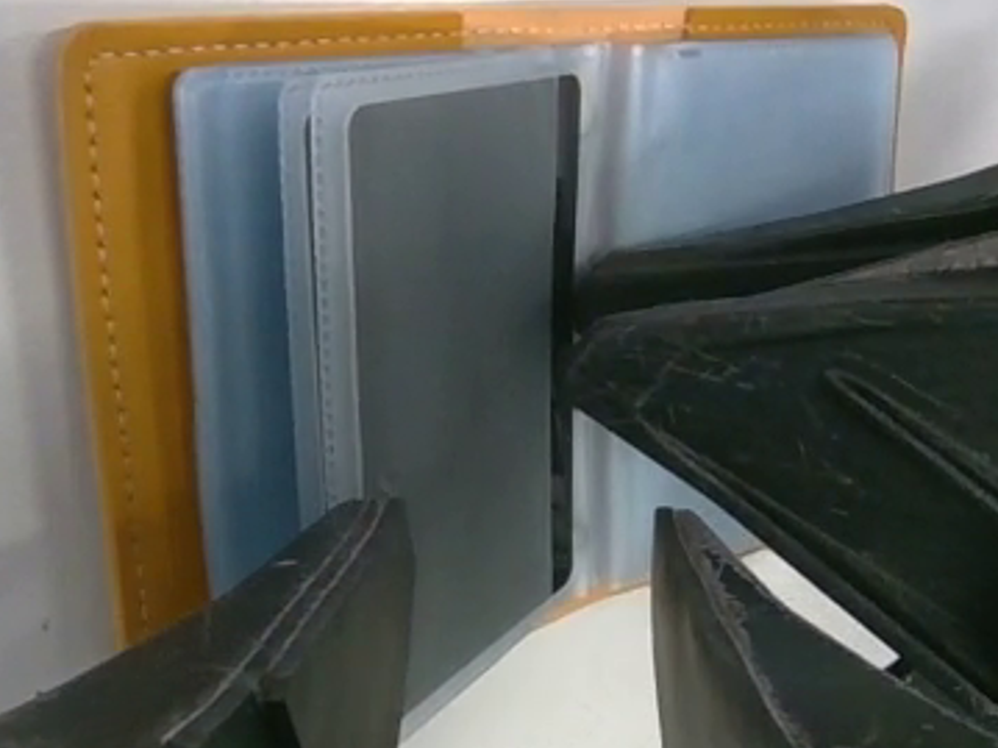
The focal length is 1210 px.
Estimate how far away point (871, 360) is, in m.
0.15
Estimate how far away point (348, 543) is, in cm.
12.3
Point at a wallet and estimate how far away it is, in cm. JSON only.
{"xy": [354, 176], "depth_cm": 15.1}
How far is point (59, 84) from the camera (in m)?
0.13
